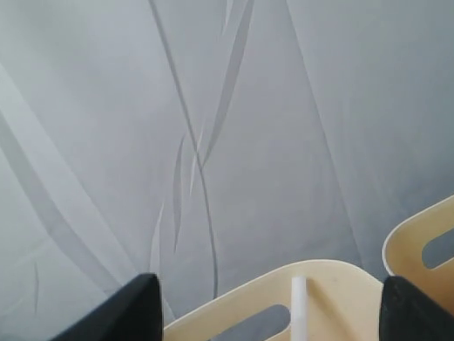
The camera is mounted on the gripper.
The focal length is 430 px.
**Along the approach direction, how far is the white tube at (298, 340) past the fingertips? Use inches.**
5.6 in

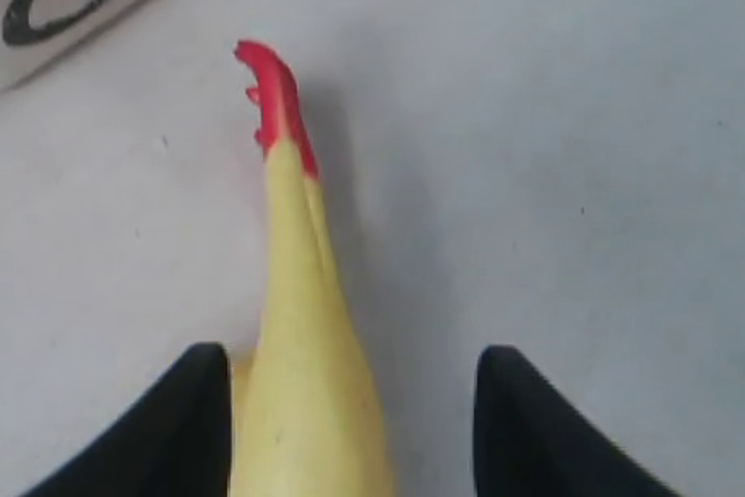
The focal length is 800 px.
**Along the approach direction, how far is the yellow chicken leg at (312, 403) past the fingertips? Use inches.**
3.1 in

